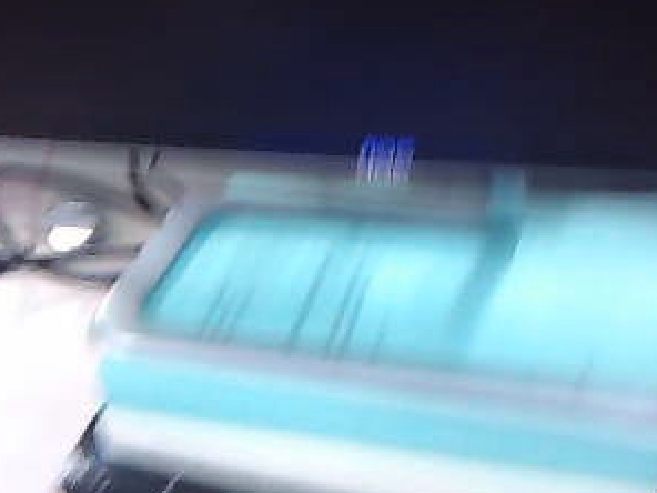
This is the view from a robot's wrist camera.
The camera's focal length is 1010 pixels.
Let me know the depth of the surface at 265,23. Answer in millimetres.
409
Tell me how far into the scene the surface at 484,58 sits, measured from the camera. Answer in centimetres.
39.4
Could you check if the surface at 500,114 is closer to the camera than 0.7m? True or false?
True
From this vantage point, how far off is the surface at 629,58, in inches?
15.0
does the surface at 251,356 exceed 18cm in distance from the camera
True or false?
True
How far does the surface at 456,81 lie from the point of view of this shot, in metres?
0.402
